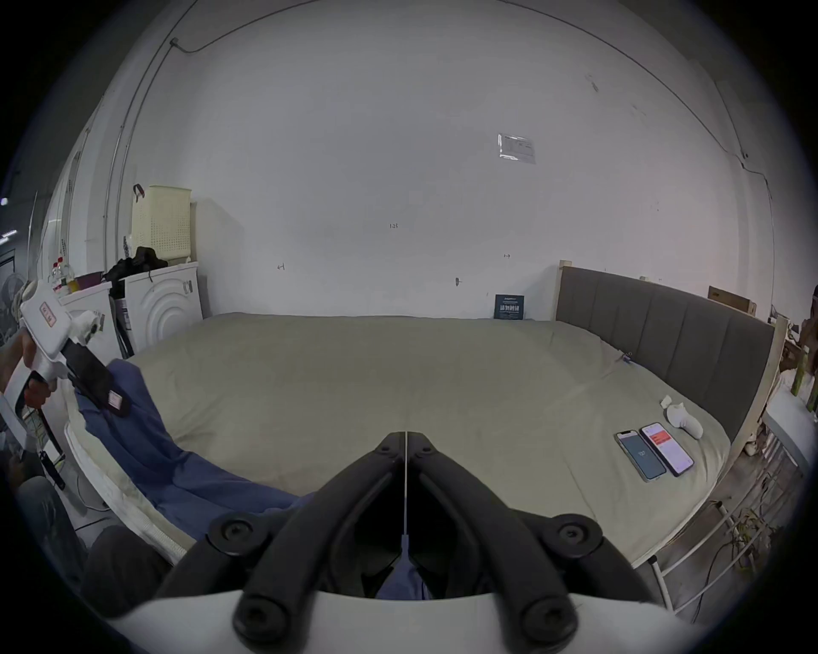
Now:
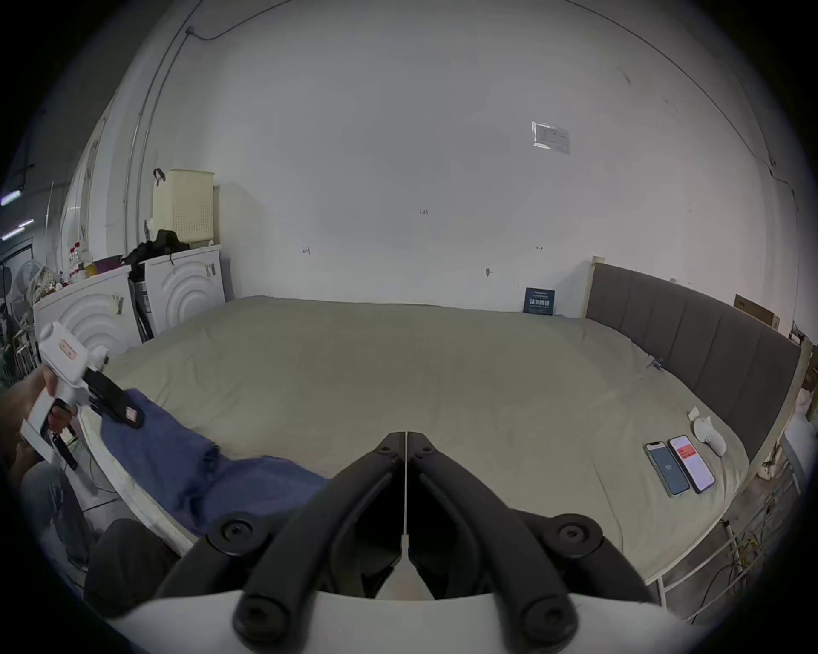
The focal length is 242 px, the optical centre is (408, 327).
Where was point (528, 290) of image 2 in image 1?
[498, 297]
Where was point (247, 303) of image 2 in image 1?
[225, 320]
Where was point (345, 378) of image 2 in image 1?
[320, 388]
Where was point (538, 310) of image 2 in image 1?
[508, 315]
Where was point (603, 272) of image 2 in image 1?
[571, 275]
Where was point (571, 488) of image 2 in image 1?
[540, 479]
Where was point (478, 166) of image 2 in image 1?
[445, 179]
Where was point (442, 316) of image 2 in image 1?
[413, 326]
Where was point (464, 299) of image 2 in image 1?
[435, 309]
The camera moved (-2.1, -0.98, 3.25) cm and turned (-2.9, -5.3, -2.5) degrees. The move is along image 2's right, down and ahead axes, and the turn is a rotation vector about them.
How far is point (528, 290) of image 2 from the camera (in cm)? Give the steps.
Same point in image 1: (498, 297)
Lens distortion: too large to triangulate
Depth by eye: about 117.3 cm
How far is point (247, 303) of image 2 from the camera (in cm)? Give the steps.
Same point in image 1: (225, 320)
Lens distortion: too large to triangulate
Depth by eye: about 112.8 cm
